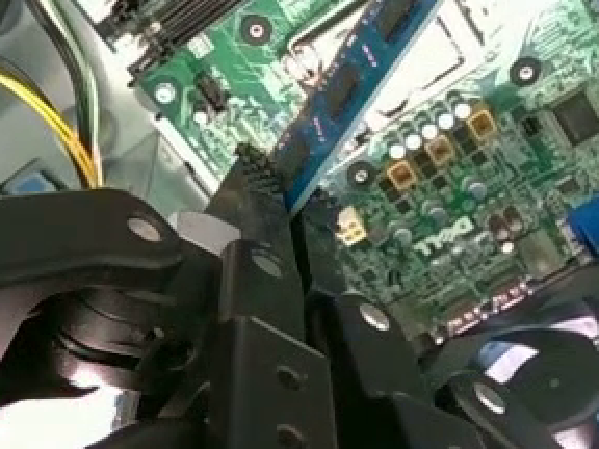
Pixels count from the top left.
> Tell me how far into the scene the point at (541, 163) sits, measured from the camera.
35.2 cm.
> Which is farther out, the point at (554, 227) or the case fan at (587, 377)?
The point at (554, 227).
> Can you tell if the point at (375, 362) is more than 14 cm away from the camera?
No.
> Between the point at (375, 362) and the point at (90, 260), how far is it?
4.0 cm.
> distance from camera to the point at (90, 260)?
10.1 cm.
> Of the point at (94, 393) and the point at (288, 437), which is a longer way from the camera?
The point at (94, 393).
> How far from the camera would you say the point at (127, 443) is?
8.0 cm.
